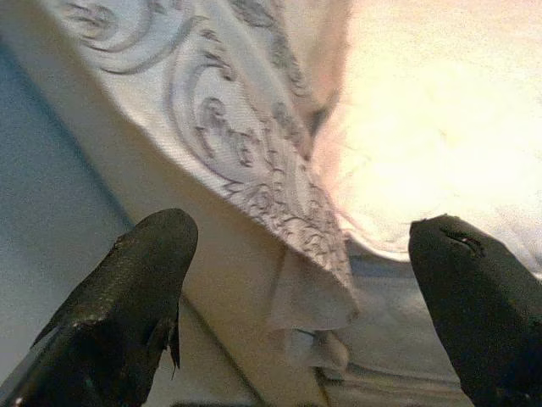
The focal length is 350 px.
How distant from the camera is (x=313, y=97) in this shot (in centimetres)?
56.1

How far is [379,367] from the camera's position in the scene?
543 mm

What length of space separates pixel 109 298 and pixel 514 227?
41.6cm

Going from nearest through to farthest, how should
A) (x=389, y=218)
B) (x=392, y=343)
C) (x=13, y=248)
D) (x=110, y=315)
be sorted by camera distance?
(x=110, y=315) < (x=13, y=248) < (x=389, y=218) < (x=392, y=343)

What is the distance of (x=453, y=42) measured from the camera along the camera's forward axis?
68.0 cm

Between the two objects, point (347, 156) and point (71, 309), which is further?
point (347, 156)

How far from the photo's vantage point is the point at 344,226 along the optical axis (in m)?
0.41

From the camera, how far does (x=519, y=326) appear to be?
2.39 inches

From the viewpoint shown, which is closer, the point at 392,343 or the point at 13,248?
the point at 13,248

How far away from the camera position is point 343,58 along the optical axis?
0.74 meters

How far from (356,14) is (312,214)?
89.5cm

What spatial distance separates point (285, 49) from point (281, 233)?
1.053 ft

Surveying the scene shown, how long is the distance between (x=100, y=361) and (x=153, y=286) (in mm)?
17

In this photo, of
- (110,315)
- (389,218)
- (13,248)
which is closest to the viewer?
(110,315)

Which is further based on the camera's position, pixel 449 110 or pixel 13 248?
pixel 449 110

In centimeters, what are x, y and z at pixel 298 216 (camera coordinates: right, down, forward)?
(1.5, 0.8, 23.0)

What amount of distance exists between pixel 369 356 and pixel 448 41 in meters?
0.60

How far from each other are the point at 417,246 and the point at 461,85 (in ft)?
1.85

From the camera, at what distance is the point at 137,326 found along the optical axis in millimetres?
68

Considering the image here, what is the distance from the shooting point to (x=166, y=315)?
8.1cm

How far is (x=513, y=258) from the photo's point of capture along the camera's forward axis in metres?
0.07

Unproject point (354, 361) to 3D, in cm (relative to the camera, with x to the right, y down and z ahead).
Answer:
(12.3, 24.2, 54.6)

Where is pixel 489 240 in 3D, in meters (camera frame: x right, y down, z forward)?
(0.048, 0.008, 0.079)
